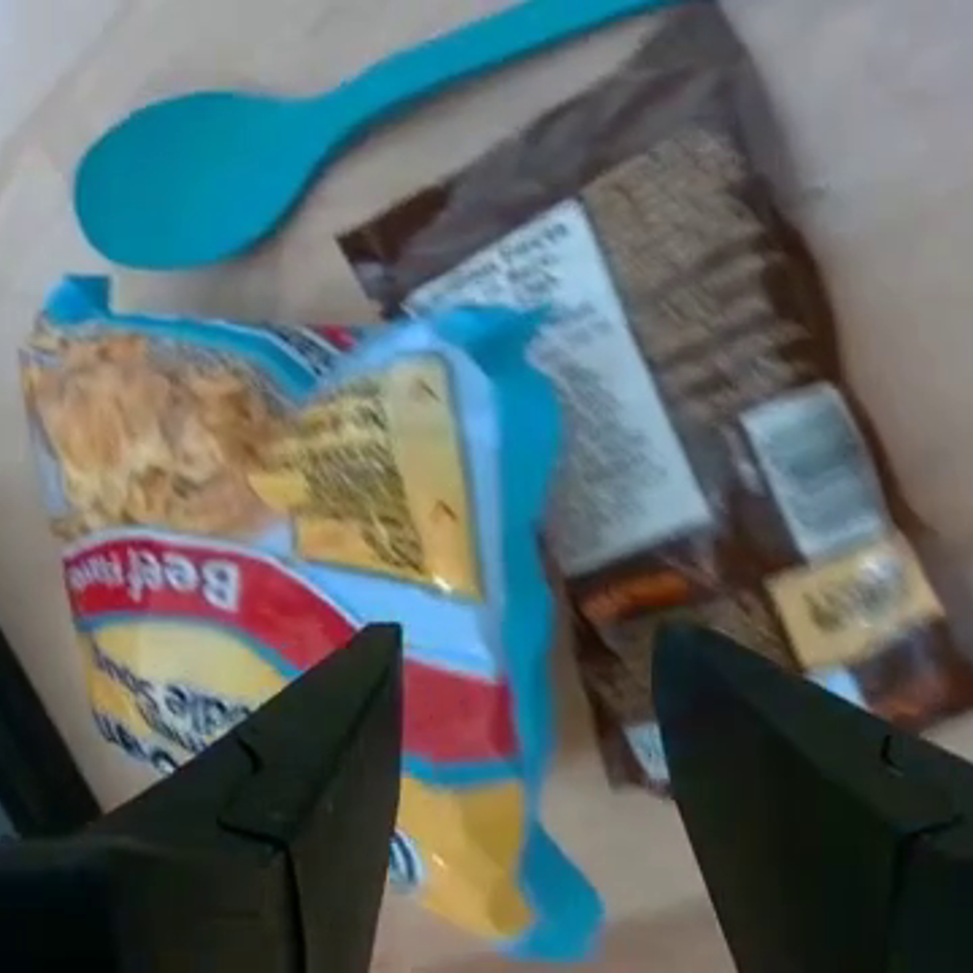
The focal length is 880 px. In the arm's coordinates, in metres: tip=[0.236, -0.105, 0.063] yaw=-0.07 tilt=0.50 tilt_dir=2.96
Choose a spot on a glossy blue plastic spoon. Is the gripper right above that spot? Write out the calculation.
Glossy blue plastic spoon: pixel (201, 171)
Where the gripper would land: (632, 538)
Offset right in the picture ~ -0.112 m
Offset up in the picture ~ 0.063 m
Picture right, in the arm's axes = (cos(yaw), sin(yaw)) = (cos(-0.07), sin(-0.07)) = (0.998, -0.070)
Picture up, in the arm's axes = (-sin(yaw), cos(yaw)) = (0.070, 0.998)
Move = offset right * picture right + offset up * picture up = -0.112 * (0.998, -0.070) + 0.063 * (0.070, 0.998) = (-0.107, 0.071) m
Target = tip + move = (0.236, -0.105) + (-0.107, 0.071) = (0.129, -0.034) m
Distance to move = sqrt((-0.107)**2 + 0.071**2) = 0.128 m
Lined up (within 0.02 m)? 0.128 >= 0.02, so no
